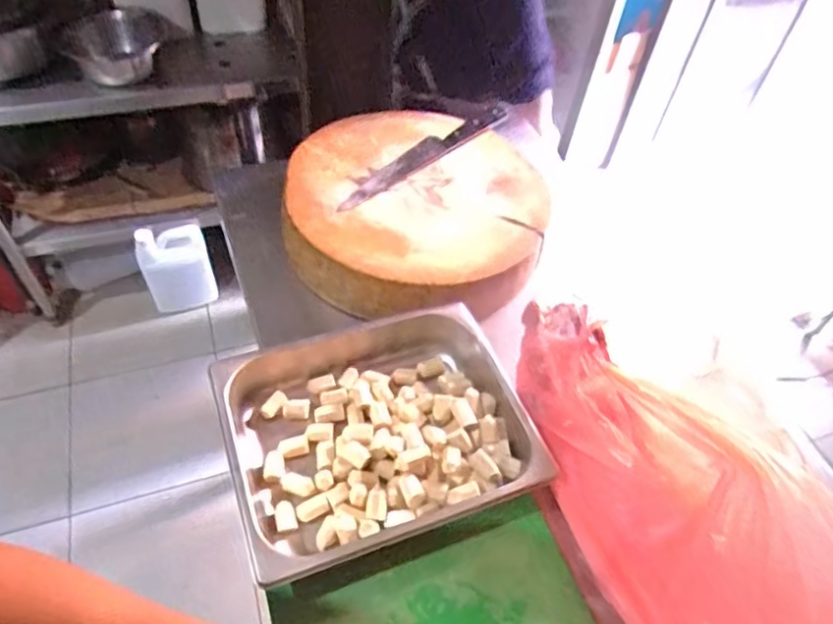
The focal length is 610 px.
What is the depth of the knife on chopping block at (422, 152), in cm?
93.3
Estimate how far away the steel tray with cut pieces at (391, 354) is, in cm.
70.1
